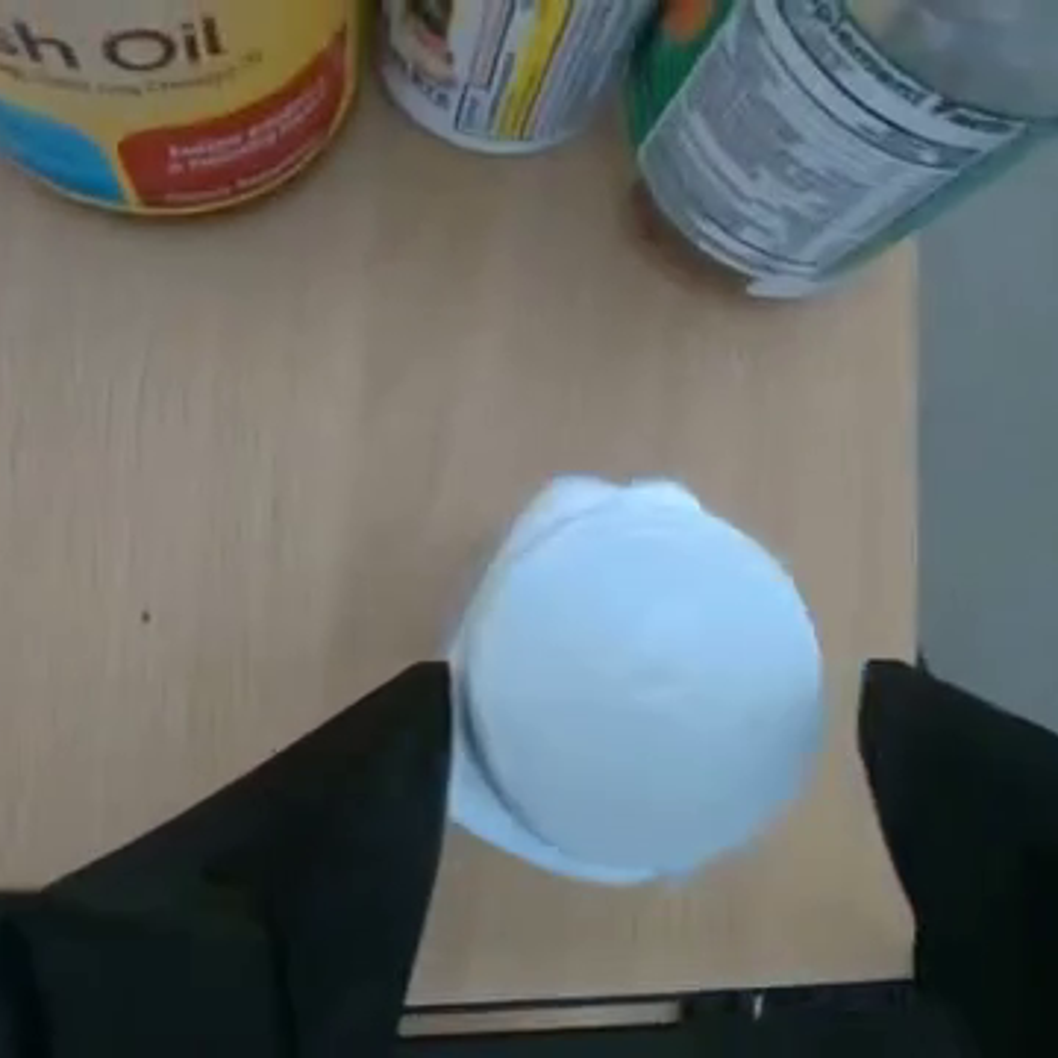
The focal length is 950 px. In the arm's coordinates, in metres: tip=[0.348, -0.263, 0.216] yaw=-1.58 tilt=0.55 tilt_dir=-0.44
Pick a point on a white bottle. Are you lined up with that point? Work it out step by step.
White bottle: at (636, 680)
Where the gripper would land: (654, 695)
Gap right in the image ~ -0.005 m
Gap up in the image ~ 0.002 m
Image right, in the arm's axes = (cos(yaw), sin(yaw)) = (cos(-1.58), sin(-1.58)) = (-0.009, -1.000)
Image up, in the arm's axes = (-sin(yaw), cos(yaw)) = (1.000, -0.009)
Move = gap right * image right + gap up * image up = -0.005 * (-0.009, -1.000) + 0.002 * (1.000, -0.009) = (0.002, 0.005) m
Target = tip + move = (0.348, -0.263) + (0.002, 0.005) = (0.350, -0.258) m
Distance to move = sqrt(0.002**2 + 0.005**2) = 0.005 m
Lined up (within 0.02 m)? 0.005 < 0.02, so yes
